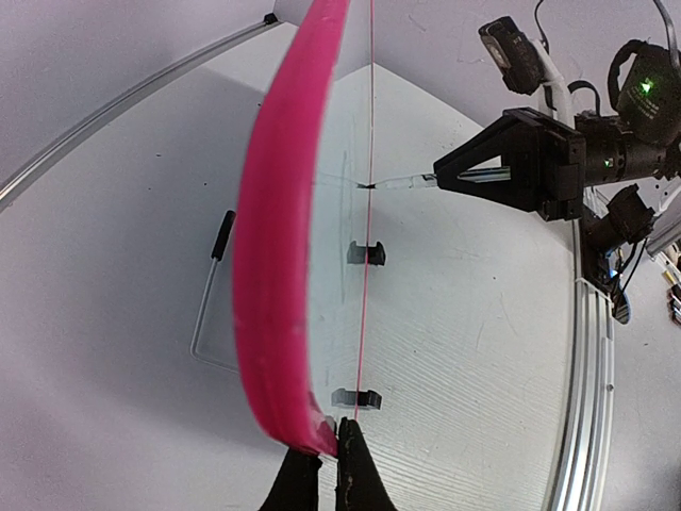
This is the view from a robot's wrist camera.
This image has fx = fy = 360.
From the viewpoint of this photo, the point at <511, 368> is 378 mm away.
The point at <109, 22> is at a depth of 348 mm.
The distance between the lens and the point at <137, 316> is 291 mm.
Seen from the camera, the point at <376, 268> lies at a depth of 396 mm.
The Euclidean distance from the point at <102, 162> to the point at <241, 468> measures 361 mm.
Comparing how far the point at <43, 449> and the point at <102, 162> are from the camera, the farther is the point at <102, 162>.
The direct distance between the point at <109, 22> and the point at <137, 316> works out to 380 mm.
